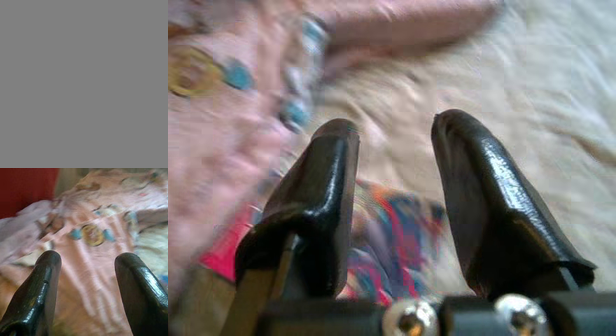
What is the depth value of the hanging blanket at [91, 269]?
1: 73.1 centimetres 2: 34.9 centimetres
2
Depth reading at the spot at pixel [82, 292]?
1: 31.0 centimetres 2: 18.7 centimetres
1
For my depth test, please say which of the spot at pixel [18, 279] and the spot at pixel [117, 198] is the farther object.
1: the spot at pixel [18, 279] 2: the spot at pixel [117, 198]
2
From the camera's point of view, which is nearer: the spot at pixel [35, 276] or the spot at pixel [12, 265]?
1: the spot at pixel [12, 265] 2: the spot at pixel [35, 276]
2
distance from camera to the spot at pixel [65, 214]?
1: 61.1 centimetres 2: 88.0 centimetres
1
Looking at this photo, what's the depth of the spot at pixel [91, 257]?
1: 19.9 centimetres 2: 37.8 centimetres 3: 10.5 centimetres
2
Could you tell me how far apart the spot at pixel [18, 279] and the hanging blanket at [91, 269] really are?
1: 17.1 centimetres 2: 28.8 centimetres 3: 48.5 centimetres 4: 81.6 centimetres
1
If you stretched a string from the spot at pixel [82, 292] straight to the spot at pixel [65, 214], how long would it be?
1: 40.0 centimetres 2: 67.3 centimetres
1
